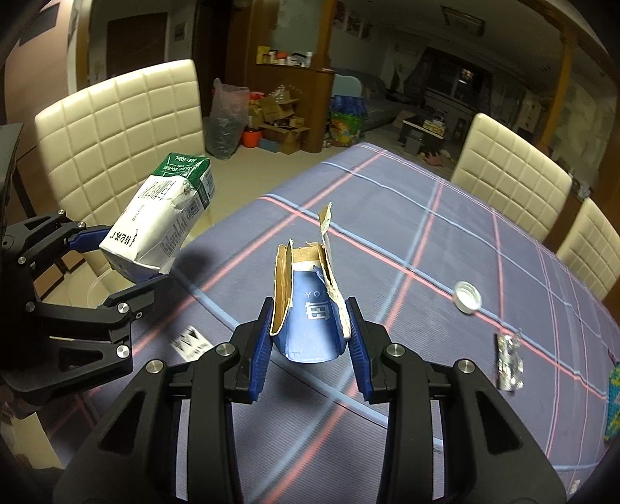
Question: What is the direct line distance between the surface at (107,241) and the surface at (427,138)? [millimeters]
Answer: ~3420 mm

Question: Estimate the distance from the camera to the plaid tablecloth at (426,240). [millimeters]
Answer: ~314 mm

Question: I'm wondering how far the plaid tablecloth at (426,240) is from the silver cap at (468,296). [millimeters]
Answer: ~106 mm

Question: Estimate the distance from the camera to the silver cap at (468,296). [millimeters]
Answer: ~236 mm

